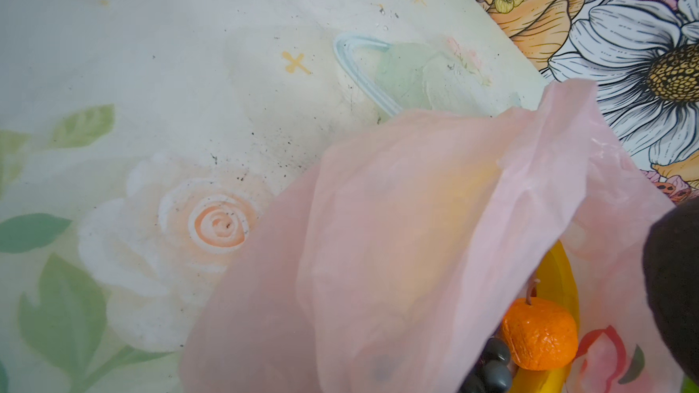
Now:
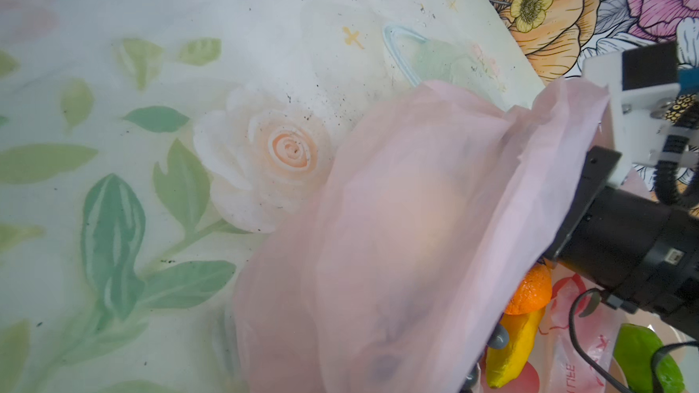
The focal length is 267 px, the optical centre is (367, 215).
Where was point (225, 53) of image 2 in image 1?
[120, 121]
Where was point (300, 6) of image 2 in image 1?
[223, 39]
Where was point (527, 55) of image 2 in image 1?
[512, 37]
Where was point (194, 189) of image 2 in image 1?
[83, 316]
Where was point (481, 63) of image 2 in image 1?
[459, 59]
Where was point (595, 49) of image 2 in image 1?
[588, 20]
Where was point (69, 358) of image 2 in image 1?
out of view
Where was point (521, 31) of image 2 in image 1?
[502, 12]
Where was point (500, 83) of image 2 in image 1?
[484, 77]
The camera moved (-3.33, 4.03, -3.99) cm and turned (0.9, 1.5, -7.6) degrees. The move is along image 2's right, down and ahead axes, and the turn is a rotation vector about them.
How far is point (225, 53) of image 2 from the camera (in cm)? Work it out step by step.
In image 1: (120, 121)
Lens distortion: small, but non-square pixels can throw off triangulation
Estimated depth ~ 18.2 cm
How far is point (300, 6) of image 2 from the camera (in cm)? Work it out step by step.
In image 1: (223, 39)
Lens distortion: small, but non-square pixels can throw off triangulation
Estimated depth ~ 22.7 cm
